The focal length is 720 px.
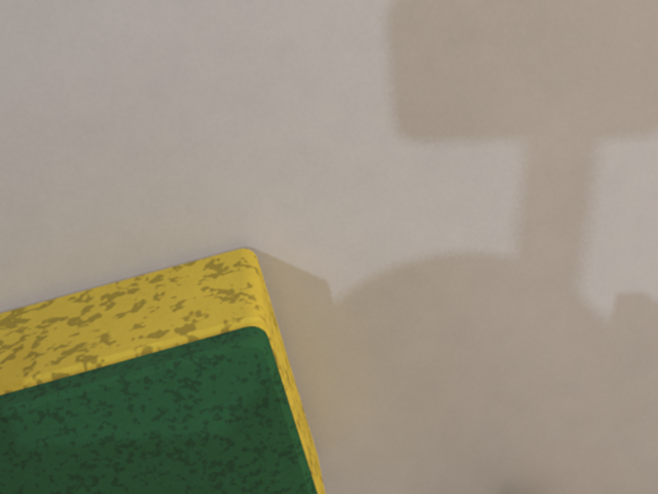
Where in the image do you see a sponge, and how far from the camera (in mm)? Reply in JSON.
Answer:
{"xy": [121, 392], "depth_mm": 117}

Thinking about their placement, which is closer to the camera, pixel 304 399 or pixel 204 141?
pixel 204 141

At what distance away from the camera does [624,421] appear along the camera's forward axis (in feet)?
0.62

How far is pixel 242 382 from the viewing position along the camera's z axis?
0.12 meters

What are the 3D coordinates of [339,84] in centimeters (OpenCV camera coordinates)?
(0.2, -3.2, 14.1)

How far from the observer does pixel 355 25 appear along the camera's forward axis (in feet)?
0.45

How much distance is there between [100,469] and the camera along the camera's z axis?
0.402ft

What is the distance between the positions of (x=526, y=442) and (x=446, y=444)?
22mm

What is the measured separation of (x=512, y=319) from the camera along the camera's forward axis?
0.557 feet

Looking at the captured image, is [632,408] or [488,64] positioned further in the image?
[632,408]

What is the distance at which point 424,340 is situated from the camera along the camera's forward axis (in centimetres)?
16.8

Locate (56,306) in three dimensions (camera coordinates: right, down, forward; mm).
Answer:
(-54, 12, 145)

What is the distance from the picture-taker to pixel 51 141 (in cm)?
13.7

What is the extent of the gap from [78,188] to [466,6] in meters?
0.08

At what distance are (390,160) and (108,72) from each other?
57mm

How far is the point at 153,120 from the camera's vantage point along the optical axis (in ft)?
0.45

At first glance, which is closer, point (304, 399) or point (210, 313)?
point (210, 313)

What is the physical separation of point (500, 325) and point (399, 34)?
2.87 inches
